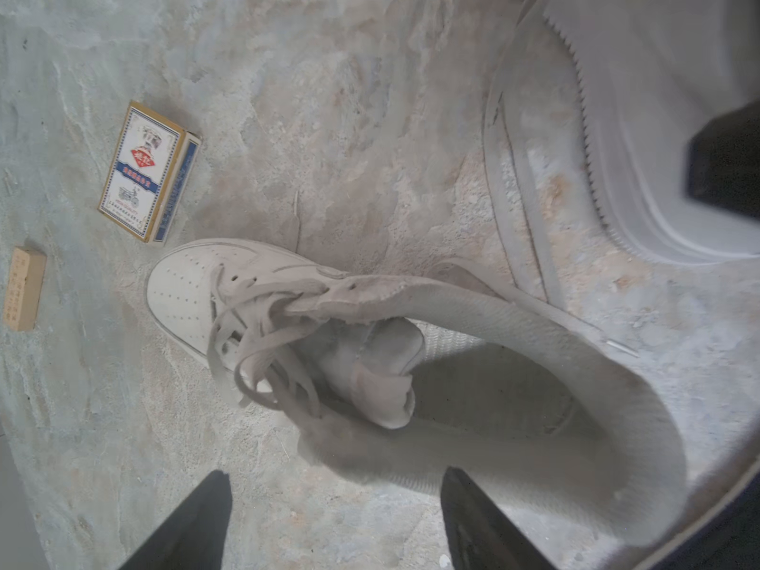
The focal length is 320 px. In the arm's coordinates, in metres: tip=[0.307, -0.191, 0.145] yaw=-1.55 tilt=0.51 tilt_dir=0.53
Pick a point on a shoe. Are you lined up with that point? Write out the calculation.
Shoe: at (207, 280)
Where the gripper would land: (387, 373)
Offset right in the image ≈ -0.102 m
Offset up in the image ≈ 0.059 m
Image right, in the arm's axes = (cos(yaw), sin(yaw)) = (cos(-1.55), sin(-1.55)) = (0.021, -1.000)
Image up, in the arm's axes = (-sin(yaw), cos(yaw)) = (1.000, 0.021)
Move = offset right × image right + offset up × image up = -0.102 × (0.021, -1.000) + 0.059 × (1.000, 0.021) = (0.057, 0.103) m
Goal = tip + move = (0.307, -0.191) + (0.057, 0.103) = (0.364, -0.088) m
Distance to move = √(0.057² + 0.103²) = 0.118 m
Lined up (within 0.02 m)? 0.118 ≥ 0.02, so no
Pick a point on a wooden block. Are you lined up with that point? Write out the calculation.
Wooden block: at (27, 262)
Where the gripper would land: (387, 373)
Offset right in the image ≈ -0.327 m
Offset up in the image ≈ 0.079 m
Image right, in the arm's axes = (cos(yaw), sin(yaw)) = (cos(-1.55), sin(-1.55)) = (0.021, -1.000)
Image up, in the arm's axes = (-sin(yaw), cos(yaw)) = (1.000, 0.021)
Move = offset right × image right + offset up × image up = -0.327 × (0.021, -1.000) + 0.079 × (1.000, 0.021) = (0.072, 0.329) m
Goal = tip + move = (0.307, -0.191) + (0.072, 0.329) = (0.379, 0.138) m
Distance to move = √(0.072² + 0.329²) = 0.337 m
Lined up (within 0.02 m)? 0.337 ≥ 0.02, so no
